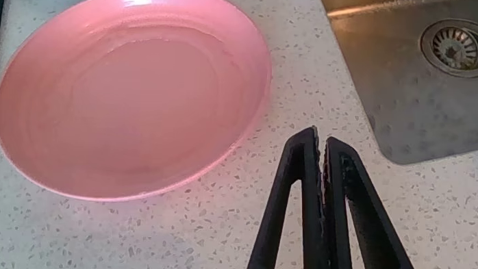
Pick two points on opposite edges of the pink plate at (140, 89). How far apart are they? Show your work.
Real span: about 20.9 cm
Edge pixels: (2, 149), (262, 37)
Span in the image = sqrt((262 - 2)^2 + (149 - 37)^2) = 283 px
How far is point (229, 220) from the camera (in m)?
0.296
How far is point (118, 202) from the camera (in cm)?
30.7
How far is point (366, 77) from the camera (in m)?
0.629
